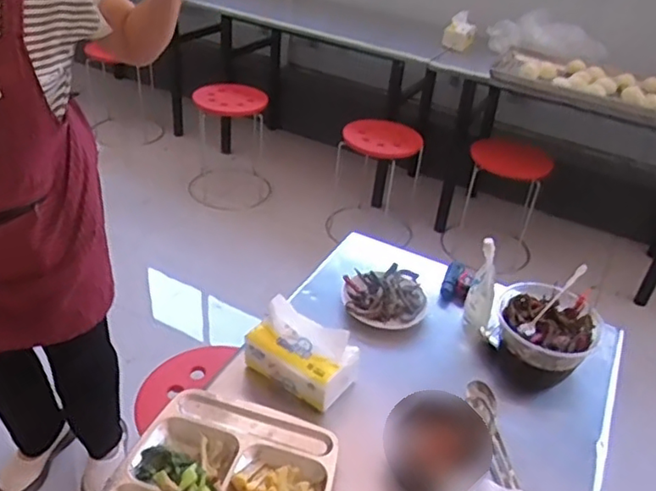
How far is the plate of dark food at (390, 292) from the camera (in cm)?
106.8
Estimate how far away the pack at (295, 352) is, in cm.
89.5
